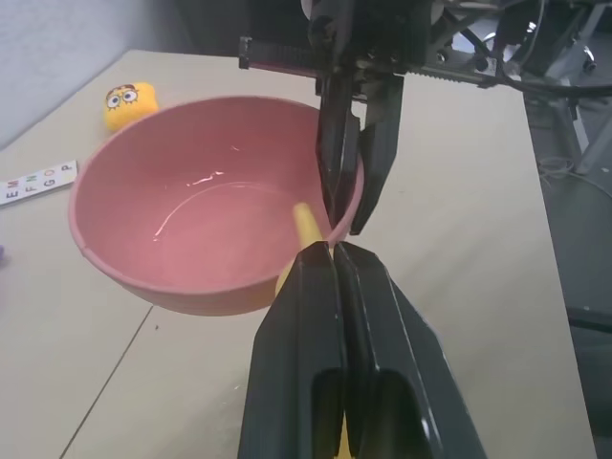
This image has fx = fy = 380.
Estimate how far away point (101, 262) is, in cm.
12.9
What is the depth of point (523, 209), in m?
0.415
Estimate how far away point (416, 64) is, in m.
0.154
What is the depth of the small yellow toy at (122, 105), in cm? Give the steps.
True size ~ 7.9 cm
Edges: (103, 115), (154, 90)
Apparent size = sqrt((154 - 103)**2 + (115 - 90)**2) = 57 px
Depth = focal length * true size / apparent size = 380 * 7.9 / 57 = 52.7 cm
